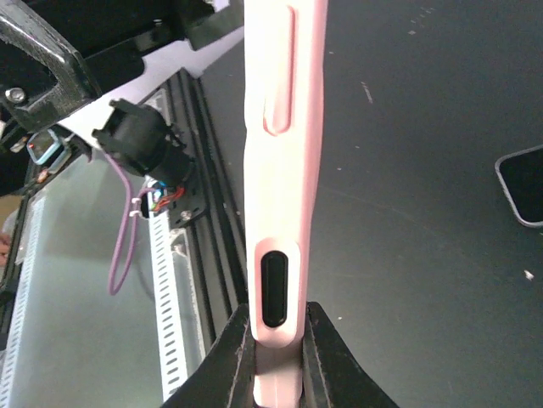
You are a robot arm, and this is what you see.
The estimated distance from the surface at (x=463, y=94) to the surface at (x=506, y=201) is 0.13 m.
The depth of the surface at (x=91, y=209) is 0.67 m.
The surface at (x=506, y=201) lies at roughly 0.29 m from the camera.
